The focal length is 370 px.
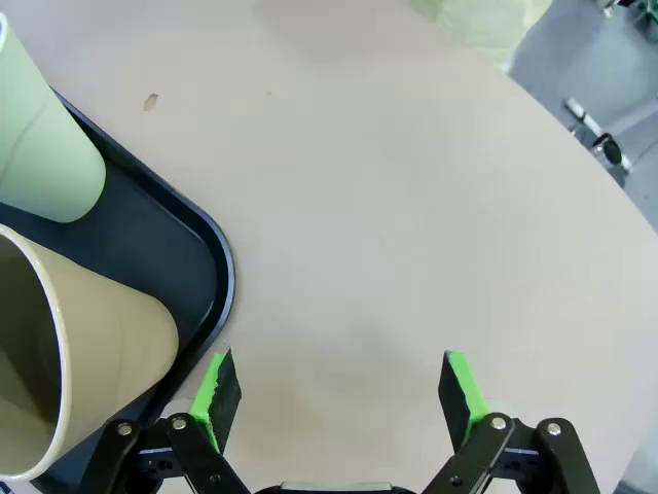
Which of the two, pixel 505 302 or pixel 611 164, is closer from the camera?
pixel 505 302

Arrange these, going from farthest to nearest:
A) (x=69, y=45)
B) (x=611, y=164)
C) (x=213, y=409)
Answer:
1. (x=611, y=164)
2. (x=69, y=45)
3. (x=213, y=409)

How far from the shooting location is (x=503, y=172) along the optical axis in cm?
28.4

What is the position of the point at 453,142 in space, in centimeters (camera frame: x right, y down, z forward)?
(9.9, -9.1, 28.1)

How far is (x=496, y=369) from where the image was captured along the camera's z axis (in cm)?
25.6

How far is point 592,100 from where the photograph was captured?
1328mm

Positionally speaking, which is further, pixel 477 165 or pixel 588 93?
pixel 588 93

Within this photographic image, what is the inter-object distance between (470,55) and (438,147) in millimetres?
117

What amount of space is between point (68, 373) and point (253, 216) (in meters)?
0.181

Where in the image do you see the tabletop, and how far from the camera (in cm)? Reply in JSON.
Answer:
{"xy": [411, 206], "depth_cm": 26.7}

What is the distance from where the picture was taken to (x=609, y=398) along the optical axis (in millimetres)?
267

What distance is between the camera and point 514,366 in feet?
0.849

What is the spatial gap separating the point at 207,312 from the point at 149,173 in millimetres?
105

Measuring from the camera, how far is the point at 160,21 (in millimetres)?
267

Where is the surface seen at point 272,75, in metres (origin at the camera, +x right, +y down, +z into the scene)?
(-0.046, -0.142, 0.270)

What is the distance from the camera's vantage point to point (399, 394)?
244 millimetres

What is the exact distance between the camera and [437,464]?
24.0 cm

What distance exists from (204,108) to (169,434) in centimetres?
24.2
